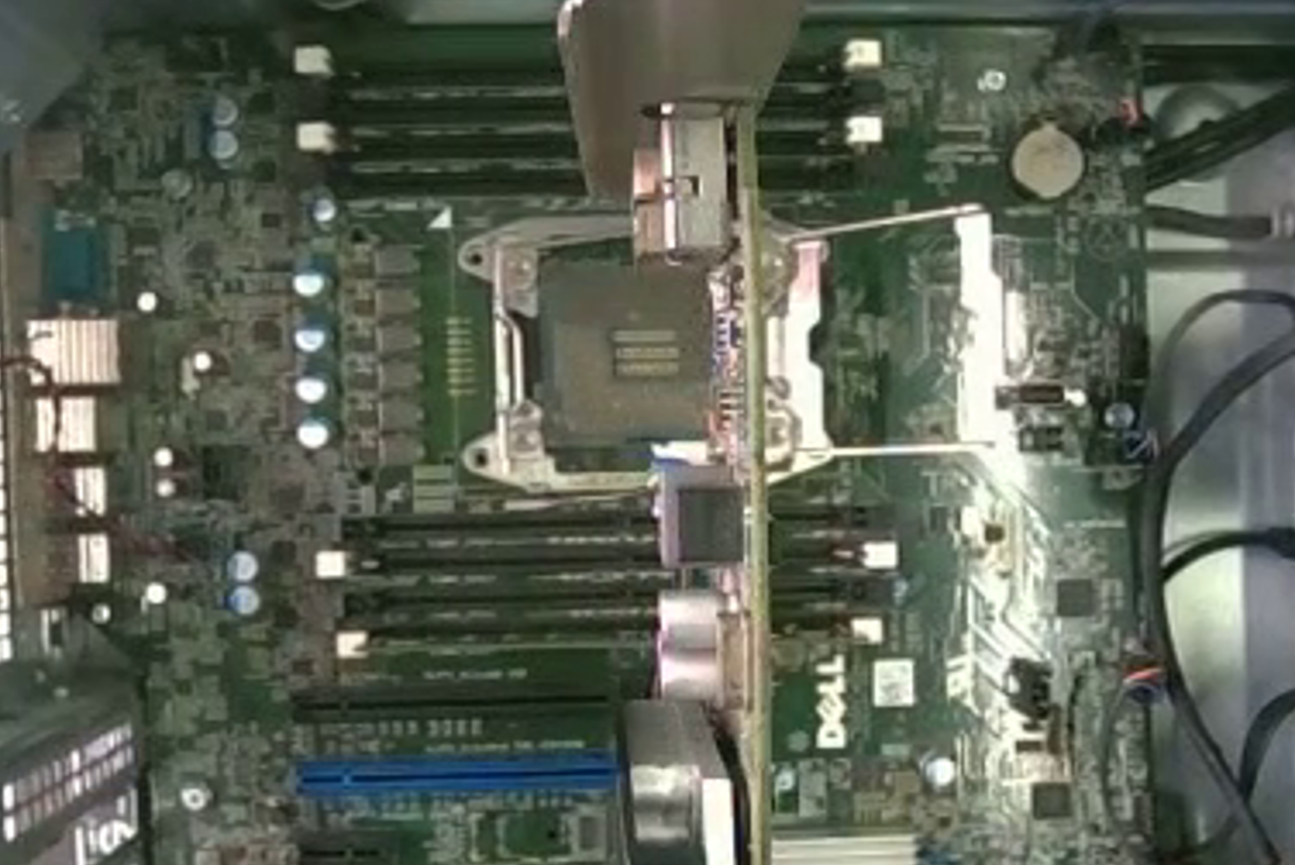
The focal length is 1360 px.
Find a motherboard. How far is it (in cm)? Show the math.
Pixel: (384, 556)
Edge pixels: (74, 547), (1127, 547)
Apparent size = 1127 − 74 = 1053 px
Physical size ≈ 29.2 cm
Depth = focal length × physical size ÷ apparent size = 1360 × 29.2 ÷ 1053 = 37.7 cm
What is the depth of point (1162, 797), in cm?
39.4
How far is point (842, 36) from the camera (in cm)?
37.5
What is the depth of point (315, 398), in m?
0.368
